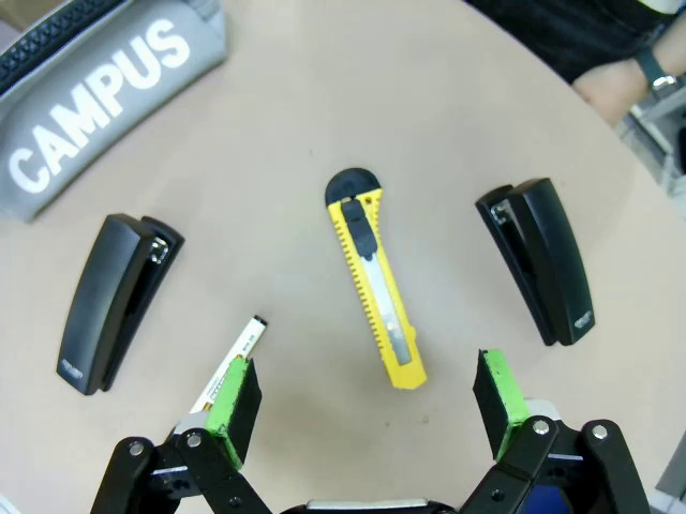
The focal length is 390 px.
Depth estimate for the yellow snap-blade utility knife near x=375, y=283, please. Roughly is fine. Spell it out. Answer: Twenty-four centimetres.
Estimate how far from the lens the surface at x=520, y=333 is. Roughly is fine. Spell it out. Answer: Twenty-six centimetres.
Along the viewing direction, how far away is the surface at x=229, y=220? Roughly is fine. Spell it out. Answer: Twenty-four centimetres.
